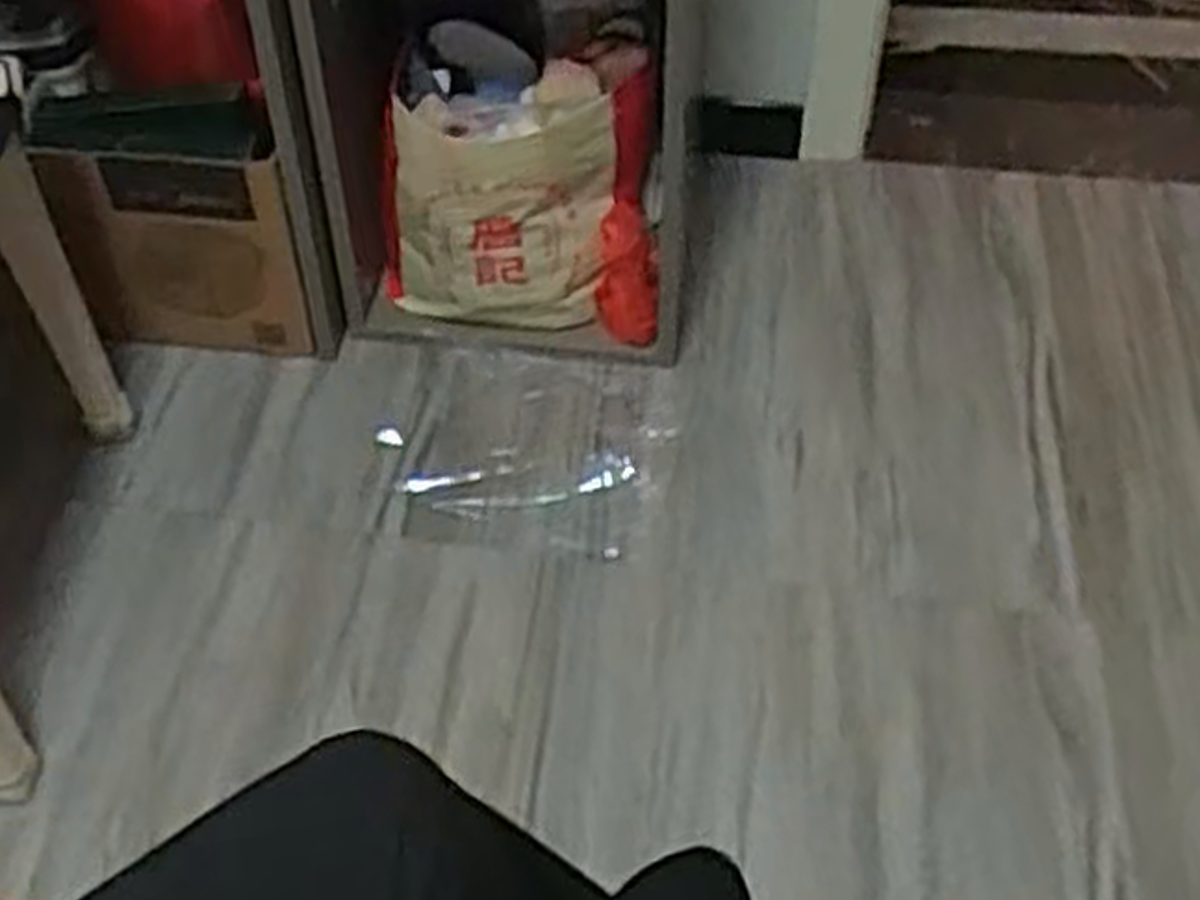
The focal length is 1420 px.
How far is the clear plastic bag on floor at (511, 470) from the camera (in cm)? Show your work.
Edges: (391, 450), (666, 479)
Actual span ≈ 26.7 cm
Apparent span = √((666 − 391)² + (479 − 450)²) = 277 px
Distance = focal length × actual span ÷ apparent span = 1420 × 26.7 ÷ 277 = 136.9 cm
